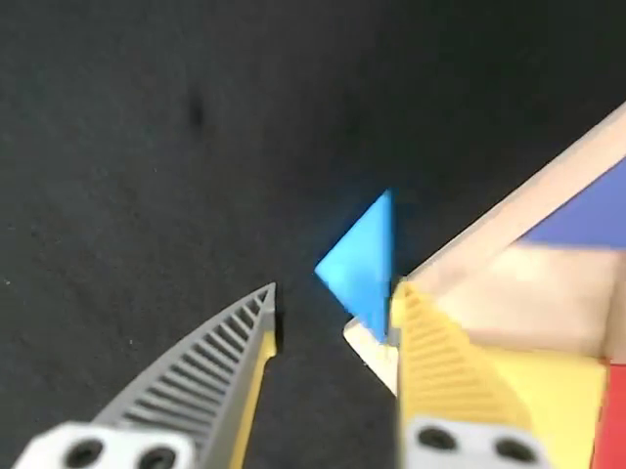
The estimated depth of the black cloth at <148, 148> from the camera is 15 cm.
The camera is separated from point <548, 88> by 13 cm.
Between the tray at <509, 220> and point <56, 320>, the one closer to the camera is the tray at <509, 220>.
The distance separating the black cloth at <148, 148> and the tray at <509, 220> is roughly 12 cm.
In camera coordinates, point <93, 229> has a depth of 16 cm.
In this image, the depth of point <273, 212> is roughly 15 cm.
